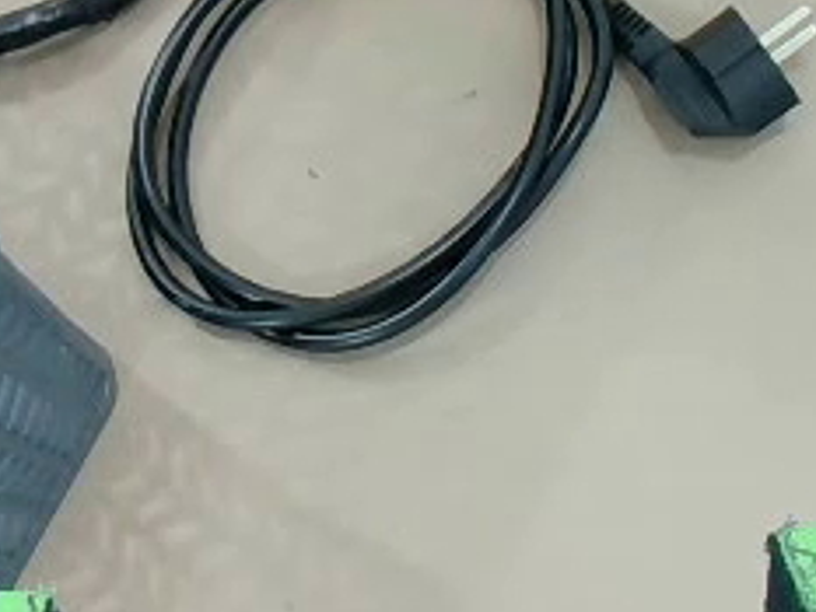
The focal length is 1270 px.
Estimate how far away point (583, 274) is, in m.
0.382
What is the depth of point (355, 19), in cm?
41.3
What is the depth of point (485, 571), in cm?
35.7
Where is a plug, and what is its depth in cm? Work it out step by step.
Location: (719, 82)
Edge pixels: (707, 135), (714, 20)
Size in the image = √((714 − 707)² + (135 − 20)²) = 115 px
True size ≈ 3.5 cm
Distance = focal length × true size ÷ size in the image = 1270 × 3.5 ÷ 115 = 38.7 cm
